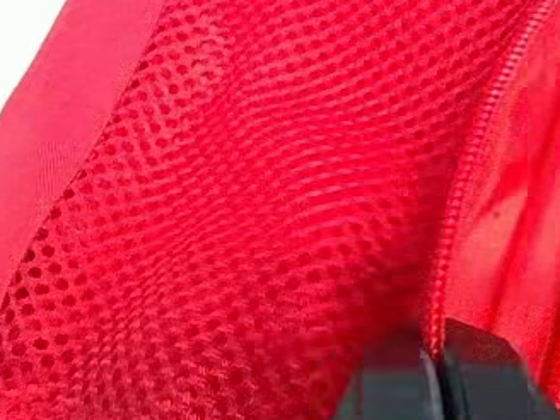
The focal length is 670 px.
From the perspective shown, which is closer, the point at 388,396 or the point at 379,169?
the point at 388,396

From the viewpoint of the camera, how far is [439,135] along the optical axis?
4.51 inches

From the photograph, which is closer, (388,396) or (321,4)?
(388,396)

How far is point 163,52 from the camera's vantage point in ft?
0.481

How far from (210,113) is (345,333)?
0.058m

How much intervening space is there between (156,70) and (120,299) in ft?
0.167

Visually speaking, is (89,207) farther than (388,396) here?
Yes

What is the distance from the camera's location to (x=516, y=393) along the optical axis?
0.066 meters

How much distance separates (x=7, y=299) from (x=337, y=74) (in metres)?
0.074

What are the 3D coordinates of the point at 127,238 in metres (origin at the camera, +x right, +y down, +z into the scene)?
(-0.027, 0.005, 0.127)

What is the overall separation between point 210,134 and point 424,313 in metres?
0.063

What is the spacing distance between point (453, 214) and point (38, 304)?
2.95 inches

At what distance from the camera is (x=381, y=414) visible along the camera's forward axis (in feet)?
0.212

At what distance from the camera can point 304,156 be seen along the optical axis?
4.74 inches

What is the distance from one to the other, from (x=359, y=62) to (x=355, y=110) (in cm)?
1.2

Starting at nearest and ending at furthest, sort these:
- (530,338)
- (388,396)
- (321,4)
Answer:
(388,396), (530,338), (321,4)

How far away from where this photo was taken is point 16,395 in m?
0.115

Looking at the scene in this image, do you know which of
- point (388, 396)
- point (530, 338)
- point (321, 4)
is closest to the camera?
point (388, 396)

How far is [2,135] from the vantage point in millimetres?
165

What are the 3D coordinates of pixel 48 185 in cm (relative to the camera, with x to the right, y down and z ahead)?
(-4.5, -0.4, 14.1)

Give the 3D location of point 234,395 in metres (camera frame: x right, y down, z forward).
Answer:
(-0.007, 0.027, 0.099)

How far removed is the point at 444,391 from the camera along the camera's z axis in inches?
2.82

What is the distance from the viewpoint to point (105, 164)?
136mm
